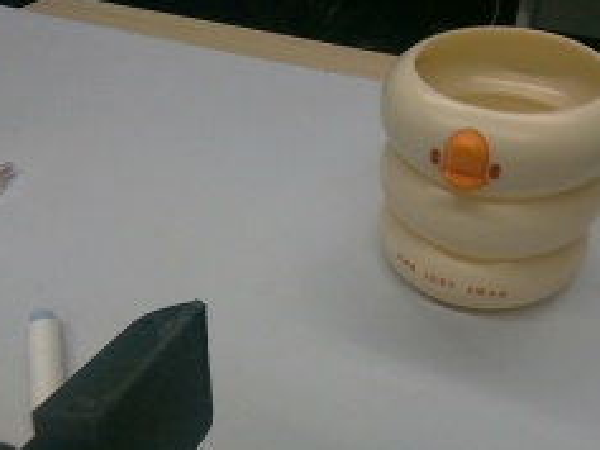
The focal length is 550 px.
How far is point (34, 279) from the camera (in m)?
0.277
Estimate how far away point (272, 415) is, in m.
0.223
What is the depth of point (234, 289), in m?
0.273
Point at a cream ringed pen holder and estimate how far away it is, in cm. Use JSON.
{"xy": [500, 152], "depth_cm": 19.5}
